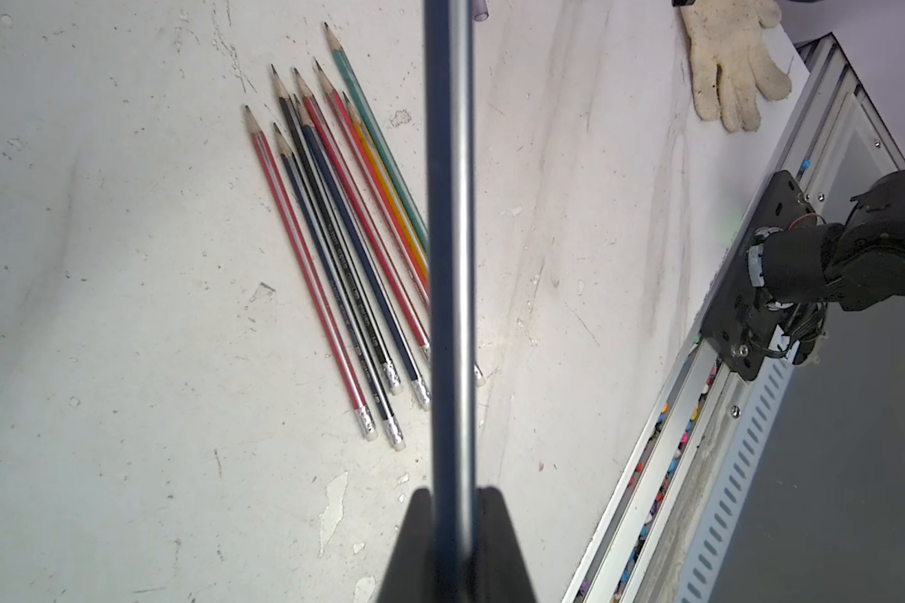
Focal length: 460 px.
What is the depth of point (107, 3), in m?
0.231
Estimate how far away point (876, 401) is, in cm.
50.9
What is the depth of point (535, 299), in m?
0.326
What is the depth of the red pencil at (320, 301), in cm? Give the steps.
Physical span ~ 18.6 cm
Edges: (246, 105), (372, 438)
Apparent span = sqrt((372 - 246)**2 + (438 - 105)**2) = 356 px
Depth = focal length * physical span / apparent span = 460 * 18.6 / 356 = 24.0 cm
